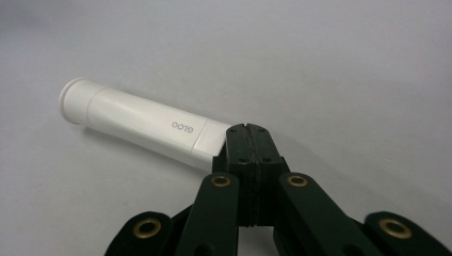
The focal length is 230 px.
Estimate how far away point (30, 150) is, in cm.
13.0
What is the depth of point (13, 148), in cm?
13.2
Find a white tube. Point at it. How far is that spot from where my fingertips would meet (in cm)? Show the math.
Where the fingertips would meet: pixel (243, 141), depth ≈ 11.2 cm
White tube: pixel (173, 131), depth ≈ 9.3 cm
Forward = object depth - fingertip depth = 9.3 - 11.2 = -1.9 cm
Right of the fingertips ≈ -3.0 cm
Down from the fingertips ≈ -0.5 cm
Distance = √(forward² + right² + down²) = √((-1.9)² + (-3.0)² + (-0.5)²) = 3.6 cm
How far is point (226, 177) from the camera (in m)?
0.07
